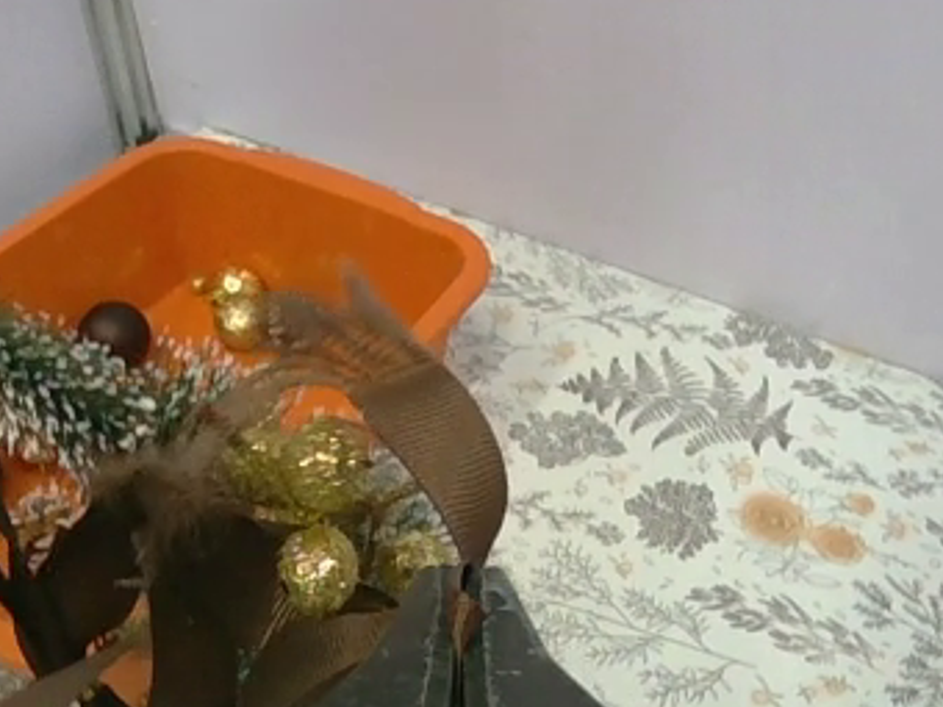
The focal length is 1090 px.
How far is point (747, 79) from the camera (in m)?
0.68
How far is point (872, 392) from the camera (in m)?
0.74
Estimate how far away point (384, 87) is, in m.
0.84
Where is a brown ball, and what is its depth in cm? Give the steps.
Position in the image: (115, 323)
Opposite edges: (90, 310), (152, 347)
Size in the image = √((152 − 90)² + (347 − 310)²) = 72 px
True size ≈ 4.6 cm
Distance = focal length × true size ÷ size in the image = 1090 × 4.6 ÷ 72 = 69.6 cm
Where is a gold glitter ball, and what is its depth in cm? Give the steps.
Position in the image: (320, 558)
Opposite edges: (306, 528), (334, 612)
Size in the image = √((334 − 306)² + (612 − 528)²) = 89 px
True size ≈ 1.4 cm
Distance = focal length × true size ÷ size in the image = 1090 × 1.4 ÷ 89 = 17.1 cm
